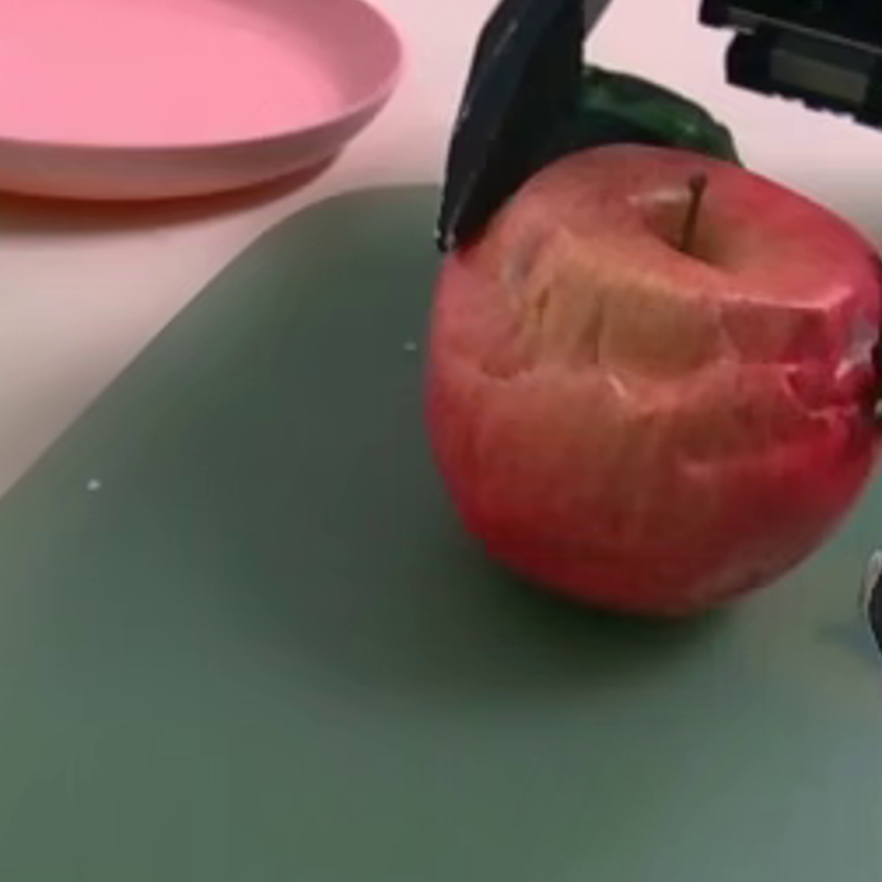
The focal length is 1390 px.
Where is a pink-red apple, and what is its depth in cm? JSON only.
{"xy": [663, 334], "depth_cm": 20.2}
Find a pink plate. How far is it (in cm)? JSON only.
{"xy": [96, 64], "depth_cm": 42.7}
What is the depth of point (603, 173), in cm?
22.7
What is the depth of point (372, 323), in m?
0.321
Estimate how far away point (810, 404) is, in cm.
20.5
